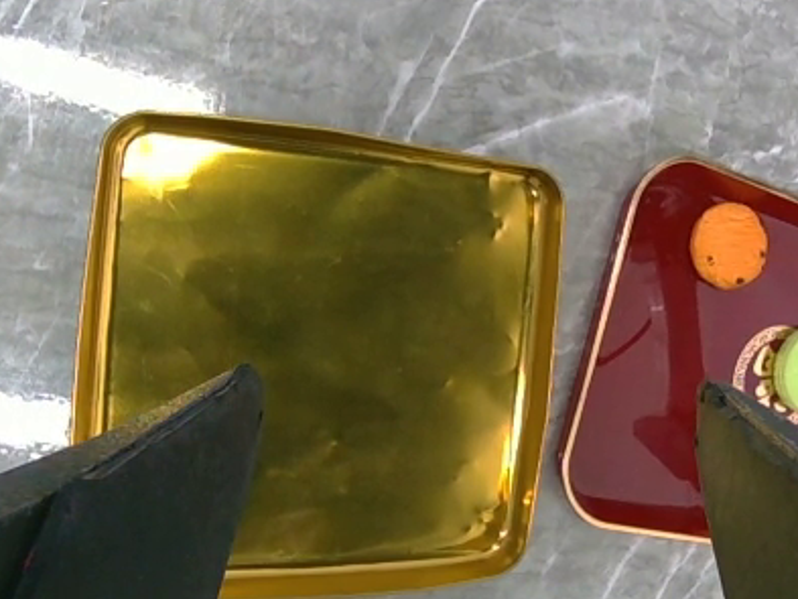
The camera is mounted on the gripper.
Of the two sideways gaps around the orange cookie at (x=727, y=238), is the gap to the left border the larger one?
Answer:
yes
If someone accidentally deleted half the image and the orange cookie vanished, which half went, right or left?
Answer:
right
